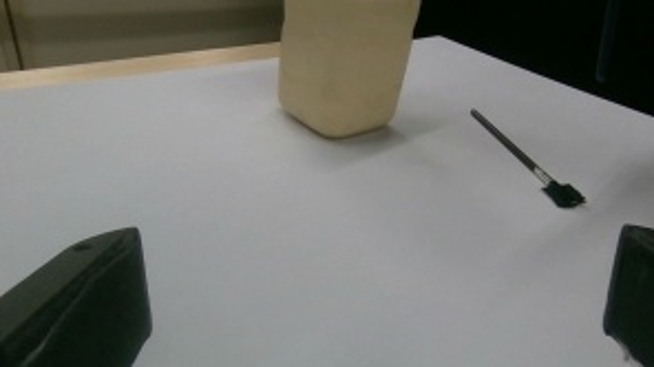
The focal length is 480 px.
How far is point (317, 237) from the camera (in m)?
0.279
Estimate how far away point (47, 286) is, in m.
0.064
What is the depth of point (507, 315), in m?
0.249
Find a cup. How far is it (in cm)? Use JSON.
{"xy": [350, 9], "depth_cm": 32.1}
